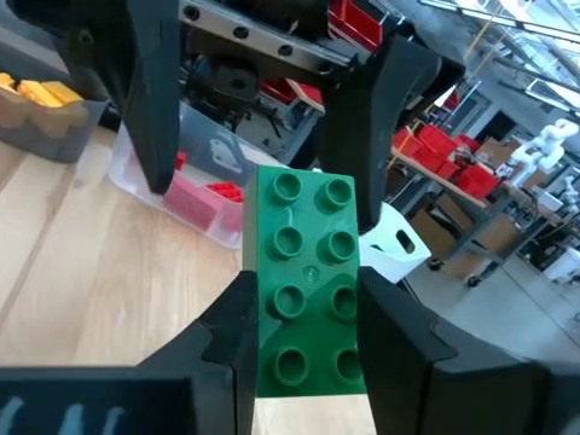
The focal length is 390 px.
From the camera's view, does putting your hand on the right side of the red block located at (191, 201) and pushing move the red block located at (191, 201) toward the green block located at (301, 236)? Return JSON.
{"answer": "no"}
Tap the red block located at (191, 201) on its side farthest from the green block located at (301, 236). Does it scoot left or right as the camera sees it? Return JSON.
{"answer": "right"}
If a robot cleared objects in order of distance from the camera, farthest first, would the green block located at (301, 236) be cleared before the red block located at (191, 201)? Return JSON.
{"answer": "no"}
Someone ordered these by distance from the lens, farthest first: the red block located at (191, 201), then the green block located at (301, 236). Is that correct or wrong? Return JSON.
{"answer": "correct"}
